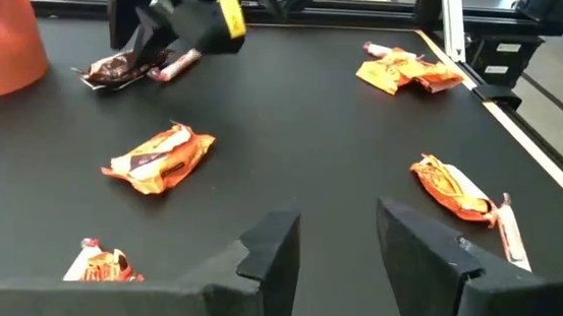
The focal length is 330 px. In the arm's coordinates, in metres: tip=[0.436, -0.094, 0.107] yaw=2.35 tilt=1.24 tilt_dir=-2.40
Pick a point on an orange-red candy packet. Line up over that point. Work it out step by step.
Orange-red candy packet: pixel (156, 166)
Spot straight below the gripper: below the picture
Offset right in the picture ~ -0.112 m
Offset up in the picture ~ 0.107 m
Picture right, in the arm's axes = (cos(yaw), sin(yaw)) = (cos(2.35), sin(2.35)) = (-0.703, 0.711)
Picture up, in the arm's axes = (-sin(yaw), cos(yaw)) = (-0.711, -0.703)
Move = offset right * picture right + offset up * picture up = -0.112 * (-0.703, 0.711) + 0.107 * (-0.711, -0.703) = (0.003, -0.155) m
Target = tip + move = (0.436, -0.094) + (0.003, -0.155) = (0.439, -0.249) m
Length of the move = sqrt(0.003**2 + (-0.155)**2) = 0.155 m
Already lined up (within 0.02 m)? 0.155 >= 0.02, so no
